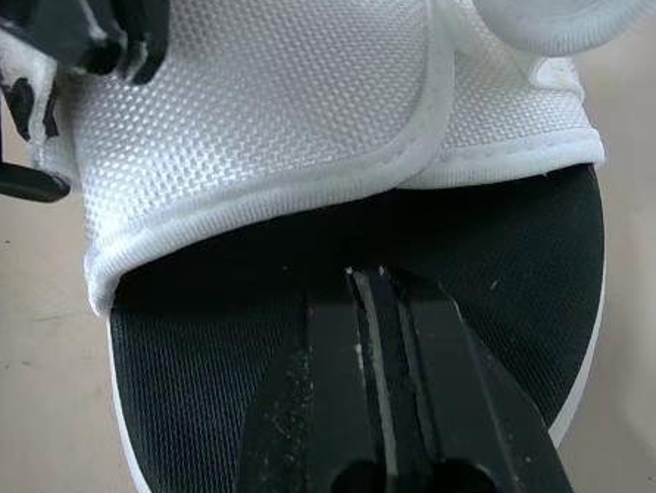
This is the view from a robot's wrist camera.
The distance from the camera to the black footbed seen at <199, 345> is ten centimetres.
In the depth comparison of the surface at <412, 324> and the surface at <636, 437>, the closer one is the surface at <412, 324>.
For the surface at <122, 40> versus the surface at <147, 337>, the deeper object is the surface at <147, 337>.
